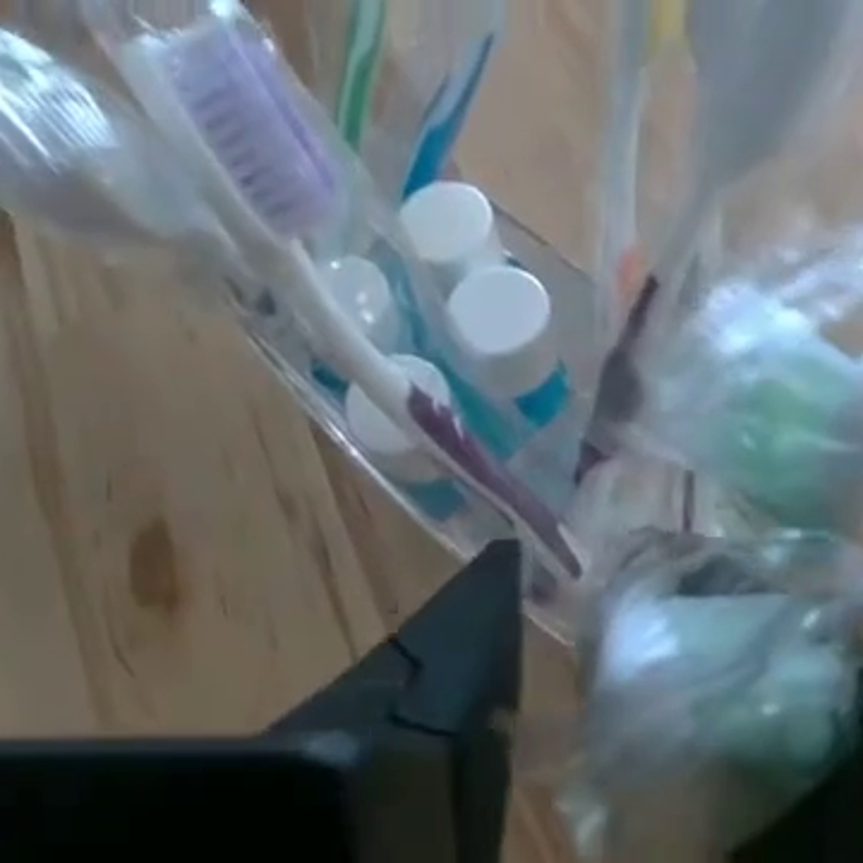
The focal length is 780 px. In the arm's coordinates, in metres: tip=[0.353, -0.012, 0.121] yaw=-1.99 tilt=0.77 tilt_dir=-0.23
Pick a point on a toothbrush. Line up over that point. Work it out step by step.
Toothbrush: at (207, 75)
Where the gripper would land: (642, 661)
Gap right in the picture ≈ -0.044 m
Gap up in the picture ≈ 0.053 m
Picture right, in the arm's axes = (cos(yaw), sin(yaw)) = (cos(-1.99), sin(-1.99)) = (-0.407, -0.913)
Picture up, in the arm's axes = (-sin(yaw), cos(yaw)) = (0.913, -0.407)
Move = gap right · picture right + gap up · picture up = -0.044 · (-0.407, -0.913) + 0.053 · (0.913, -0.407) = (0.066, 0.019) m
Goal = tip + move = (0.353, -0.012) + (0.066, 0.019) = (0.419, 0.007) m
Distance to move = √(0.066² + 0.019²) = 0.069 m
Lined up to begin with (within 0.02 m)? 0.069 ≥ 0.02, so no
